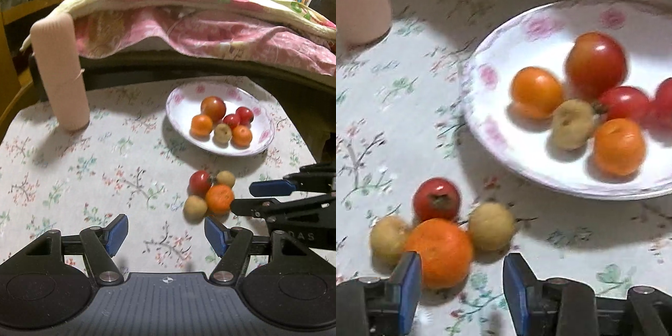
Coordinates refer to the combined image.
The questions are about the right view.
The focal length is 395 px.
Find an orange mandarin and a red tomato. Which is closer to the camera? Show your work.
Orange mandarin: pixel (441, 251), depth ~ 18.6 cm
Red tomato: pixel (437, 199), depth ~ 20.7 cm
Depths: 18.6 < 20.7
Closer: orange mandarin
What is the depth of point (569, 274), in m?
0.192
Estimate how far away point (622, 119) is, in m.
0.203
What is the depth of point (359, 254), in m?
0.226
